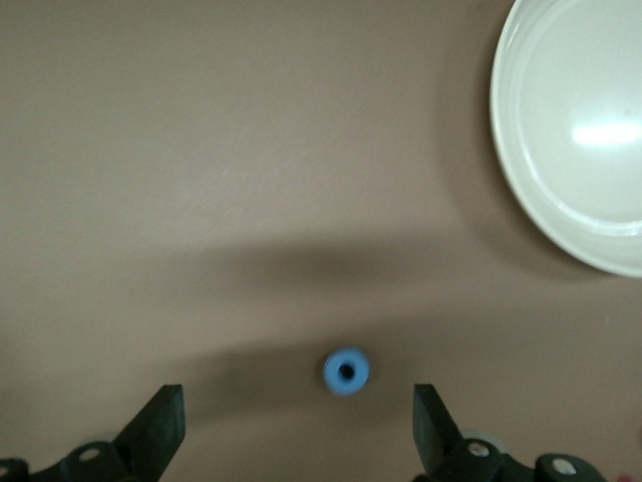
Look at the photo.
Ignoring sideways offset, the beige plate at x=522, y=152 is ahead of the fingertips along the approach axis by 71 mm.
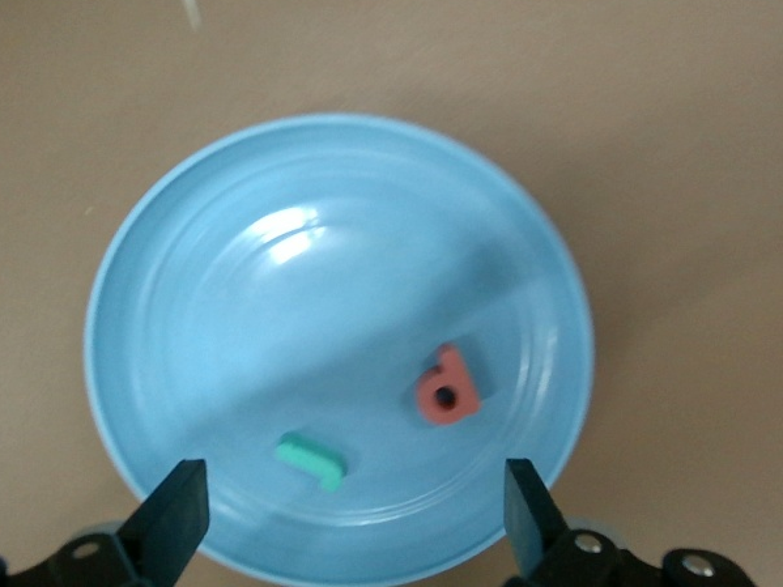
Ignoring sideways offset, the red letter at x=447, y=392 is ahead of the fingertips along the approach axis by 55 mm.
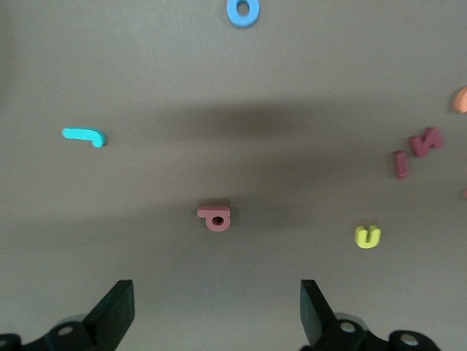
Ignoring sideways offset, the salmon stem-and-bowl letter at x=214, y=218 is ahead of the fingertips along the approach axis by 124 mm.
